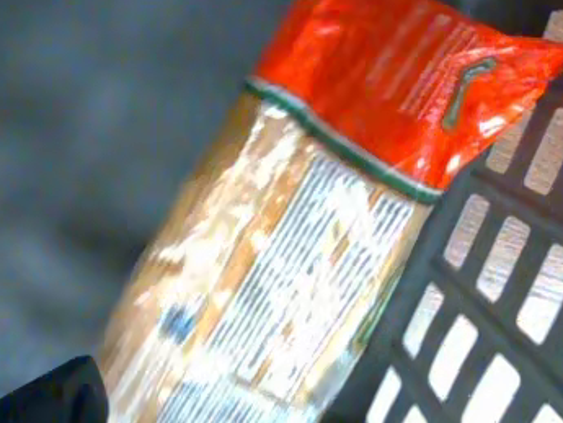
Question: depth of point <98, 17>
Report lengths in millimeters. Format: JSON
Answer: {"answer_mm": 182}

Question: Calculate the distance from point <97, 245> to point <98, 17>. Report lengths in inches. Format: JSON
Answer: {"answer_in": 3.1}

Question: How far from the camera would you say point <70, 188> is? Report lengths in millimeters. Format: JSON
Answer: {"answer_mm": 199}

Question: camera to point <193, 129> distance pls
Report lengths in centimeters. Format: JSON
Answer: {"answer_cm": 19.4}

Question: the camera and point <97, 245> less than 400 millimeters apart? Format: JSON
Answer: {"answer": true}

